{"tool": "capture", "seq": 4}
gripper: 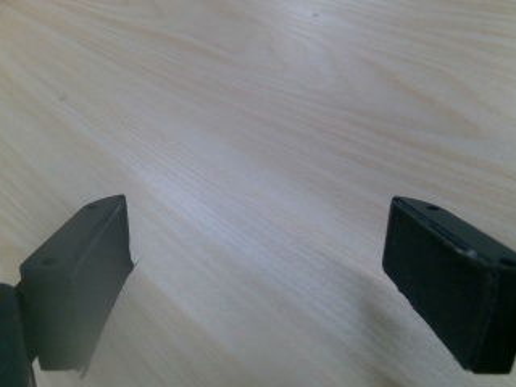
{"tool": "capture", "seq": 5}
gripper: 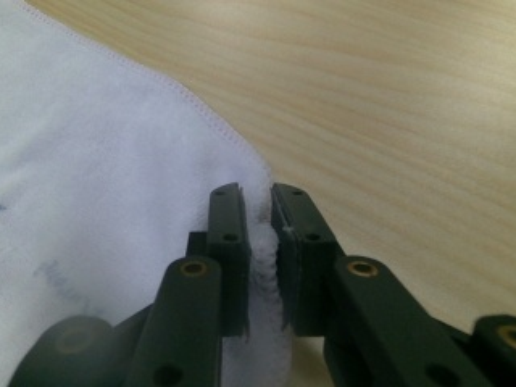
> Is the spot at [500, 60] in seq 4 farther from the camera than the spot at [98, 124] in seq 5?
yes
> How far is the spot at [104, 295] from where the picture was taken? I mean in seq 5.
0.095 m
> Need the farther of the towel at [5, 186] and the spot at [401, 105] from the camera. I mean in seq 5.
the spot at [401, 105]
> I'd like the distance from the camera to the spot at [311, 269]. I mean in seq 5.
0.076 m
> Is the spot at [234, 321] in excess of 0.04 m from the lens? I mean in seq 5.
yes
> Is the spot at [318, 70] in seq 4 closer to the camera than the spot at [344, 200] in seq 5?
no
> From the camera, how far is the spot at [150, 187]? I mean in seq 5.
0.113 m
